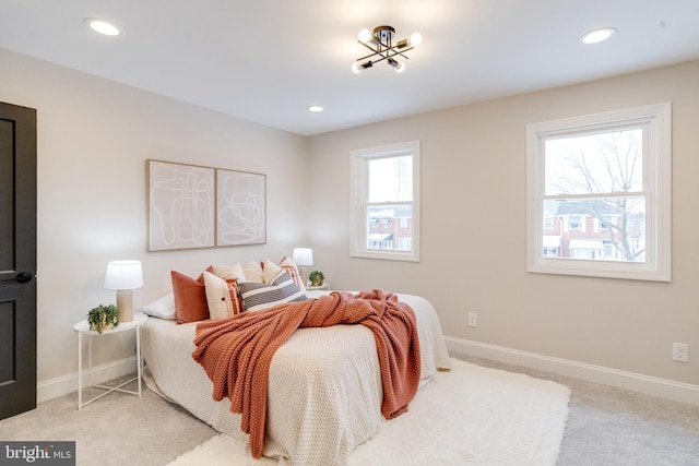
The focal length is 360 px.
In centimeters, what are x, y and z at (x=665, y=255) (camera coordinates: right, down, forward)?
(237, 17, 272)

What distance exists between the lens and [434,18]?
6.95ft

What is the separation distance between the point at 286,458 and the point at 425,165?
299 centimetres

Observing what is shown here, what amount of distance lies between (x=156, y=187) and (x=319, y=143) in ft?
7.10

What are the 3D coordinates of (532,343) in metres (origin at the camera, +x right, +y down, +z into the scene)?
(1.66, 1.00, 3.30)

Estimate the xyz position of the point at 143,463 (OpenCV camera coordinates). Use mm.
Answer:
(-1123, 1257, 1979)

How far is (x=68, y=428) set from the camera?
2303 mm

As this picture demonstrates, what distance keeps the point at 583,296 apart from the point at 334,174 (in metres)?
2.97

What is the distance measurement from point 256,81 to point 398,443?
2.86m

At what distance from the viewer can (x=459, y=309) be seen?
12.1 feet

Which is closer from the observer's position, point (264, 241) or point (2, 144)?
point (2, 144)

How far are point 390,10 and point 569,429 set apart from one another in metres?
2.77

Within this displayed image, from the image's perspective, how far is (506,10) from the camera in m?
2.03

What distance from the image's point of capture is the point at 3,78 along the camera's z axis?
2.48m

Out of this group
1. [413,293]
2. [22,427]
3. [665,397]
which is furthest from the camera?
[413,293]

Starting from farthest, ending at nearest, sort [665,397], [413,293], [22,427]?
1. [413,293]
2. [665,397]
3. [22,427]

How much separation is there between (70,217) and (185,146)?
117cm

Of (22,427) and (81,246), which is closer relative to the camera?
(22,427)

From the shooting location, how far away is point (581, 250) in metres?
3.15

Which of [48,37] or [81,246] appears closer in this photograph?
[48,37]

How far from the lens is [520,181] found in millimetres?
3318

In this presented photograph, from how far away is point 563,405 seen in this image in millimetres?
2574

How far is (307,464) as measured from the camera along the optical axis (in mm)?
1786
